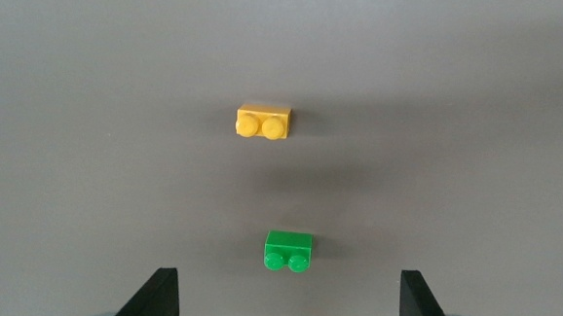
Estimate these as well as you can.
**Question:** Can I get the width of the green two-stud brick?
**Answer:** 4.3 centimeters.

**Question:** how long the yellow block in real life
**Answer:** 6.1 centimeters.

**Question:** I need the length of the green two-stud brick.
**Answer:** 6.2 centimeters.

